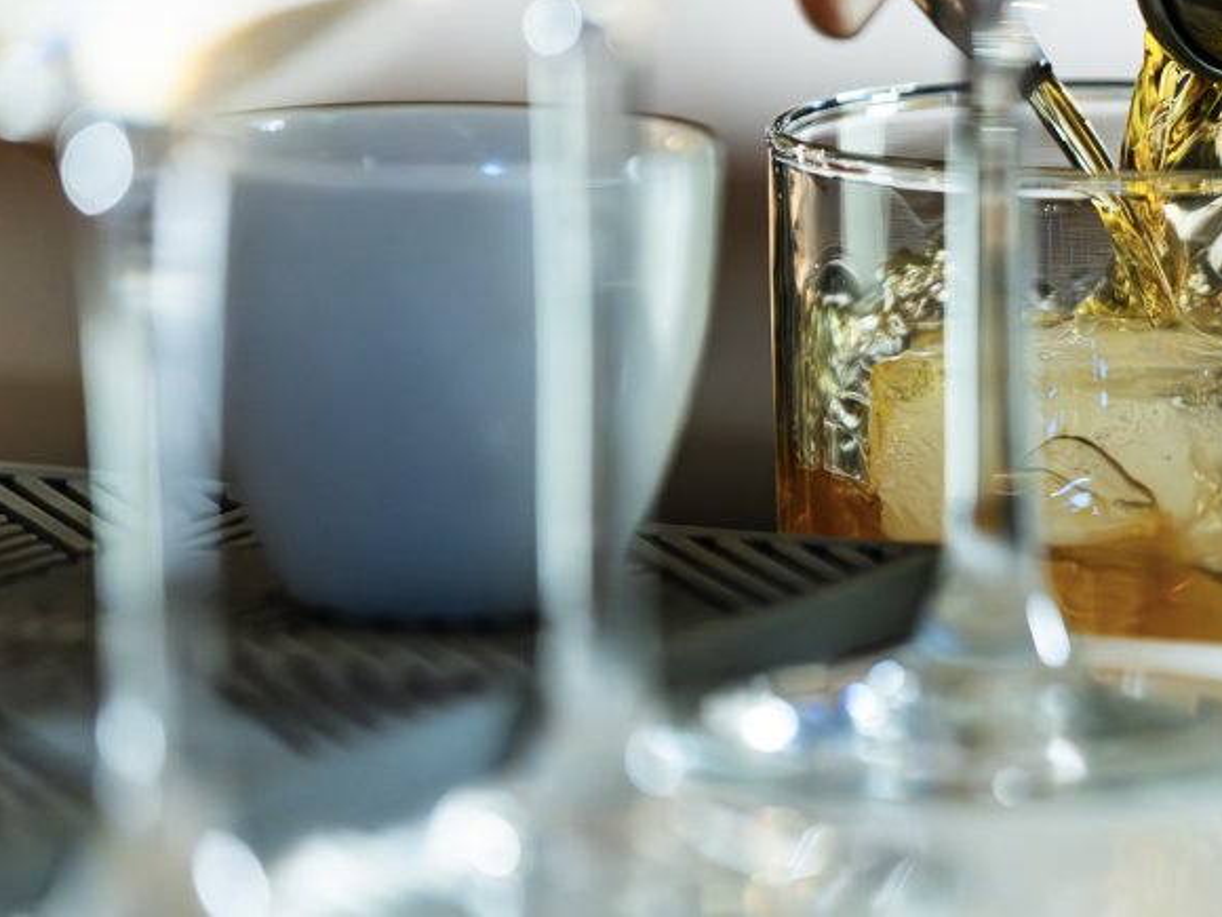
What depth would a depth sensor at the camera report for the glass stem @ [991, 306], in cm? 45.0 cm
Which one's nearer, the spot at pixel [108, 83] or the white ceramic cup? The spot at pixel [108, 83]
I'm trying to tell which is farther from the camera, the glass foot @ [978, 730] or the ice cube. The ice cube
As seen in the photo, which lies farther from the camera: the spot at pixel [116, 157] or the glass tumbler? The glass tumbler
